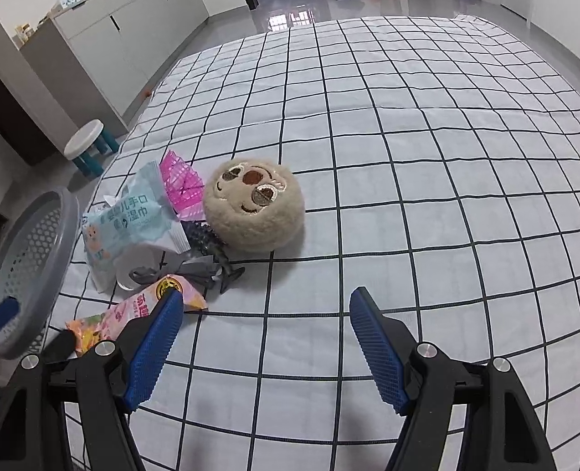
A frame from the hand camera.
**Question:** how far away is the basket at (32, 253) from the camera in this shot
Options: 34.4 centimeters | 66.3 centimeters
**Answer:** 34.4 centimeters

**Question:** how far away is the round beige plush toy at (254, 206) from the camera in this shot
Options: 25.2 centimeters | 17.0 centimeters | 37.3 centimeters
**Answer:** 17.0 centimeters

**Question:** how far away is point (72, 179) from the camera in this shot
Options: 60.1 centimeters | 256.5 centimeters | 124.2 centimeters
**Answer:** 124.2 centimeters

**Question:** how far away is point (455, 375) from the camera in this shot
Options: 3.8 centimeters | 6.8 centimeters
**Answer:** 6.8 centimeters

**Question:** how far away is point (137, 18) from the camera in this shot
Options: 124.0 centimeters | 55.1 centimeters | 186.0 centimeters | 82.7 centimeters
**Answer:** 124.0 centimeters

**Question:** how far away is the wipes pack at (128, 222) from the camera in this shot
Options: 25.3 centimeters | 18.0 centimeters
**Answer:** 18.0 centimeters

